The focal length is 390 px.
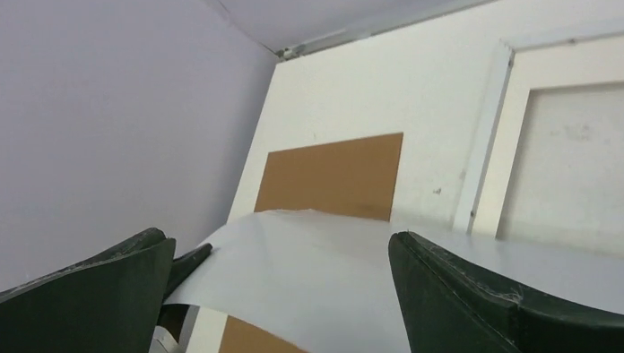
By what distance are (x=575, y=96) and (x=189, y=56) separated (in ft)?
2.154

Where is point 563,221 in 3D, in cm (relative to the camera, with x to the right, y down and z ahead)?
(25.2, 4.6, 40.4)

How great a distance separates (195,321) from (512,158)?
0.638 metres

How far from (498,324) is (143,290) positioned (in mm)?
96

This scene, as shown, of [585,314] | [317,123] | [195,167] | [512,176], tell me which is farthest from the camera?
[195,167]

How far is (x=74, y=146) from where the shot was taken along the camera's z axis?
2.102 feet

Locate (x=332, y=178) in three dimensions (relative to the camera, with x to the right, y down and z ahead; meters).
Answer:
(0.032, 0.004, 0.646)

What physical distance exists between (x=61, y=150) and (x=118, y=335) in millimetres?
652

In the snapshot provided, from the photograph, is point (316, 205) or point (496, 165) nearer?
point (496, 165)

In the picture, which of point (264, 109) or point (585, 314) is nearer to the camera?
point (585, 314)

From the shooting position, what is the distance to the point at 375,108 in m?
0.637

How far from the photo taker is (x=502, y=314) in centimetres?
7.4

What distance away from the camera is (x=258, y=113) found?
2.986ft

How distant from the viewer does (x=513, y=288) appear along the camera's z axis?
0.090 m

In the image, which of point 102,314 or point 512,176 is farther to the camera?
point 512,176

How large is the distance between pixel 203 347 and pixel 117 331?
70.0 cm

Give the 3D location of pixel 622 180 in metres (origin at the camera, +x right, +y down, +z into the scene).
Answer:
(0.294, 0.004, 0.384)

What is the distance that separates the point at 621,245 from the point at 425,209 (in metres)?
0.200

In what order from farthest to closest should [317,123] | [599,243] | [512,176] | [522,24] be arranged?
[317,123] > [522,24] > [512,176] > [599,243]

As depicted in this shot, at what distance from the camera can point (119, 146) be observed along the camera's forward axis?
2.274 ft

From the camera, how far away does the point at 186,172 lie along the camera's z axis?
78.7 centimetres

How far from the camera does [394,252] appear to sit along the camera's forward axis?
0.143 m

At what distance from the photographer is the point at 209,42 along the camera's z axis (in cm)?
81.5
